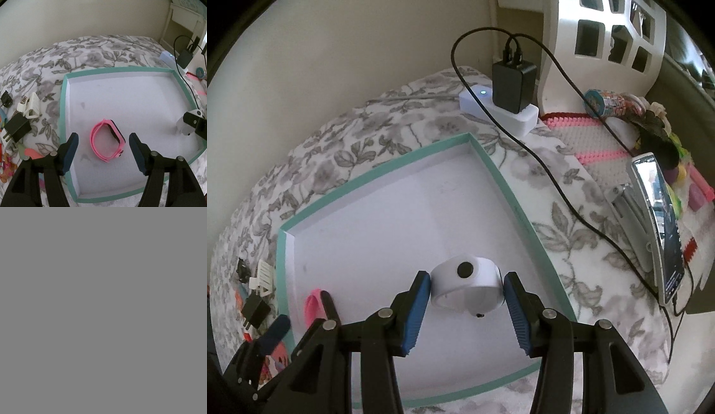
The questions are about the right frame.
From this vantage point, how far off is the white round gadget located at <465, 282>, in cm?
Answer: 10.2 centimetres.
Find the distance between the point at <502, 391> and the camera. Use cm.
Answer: 12.2 centimetres.
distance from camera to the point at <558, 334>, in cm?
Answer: 6.0 centimetres.
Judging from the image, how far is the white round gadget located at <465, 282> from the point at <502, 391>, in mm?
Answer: 120 millimetres.
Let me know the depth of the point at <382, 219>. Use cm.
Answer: 20.0 centimetres.
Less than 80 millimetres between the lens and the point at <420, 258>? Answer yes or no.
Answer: No.
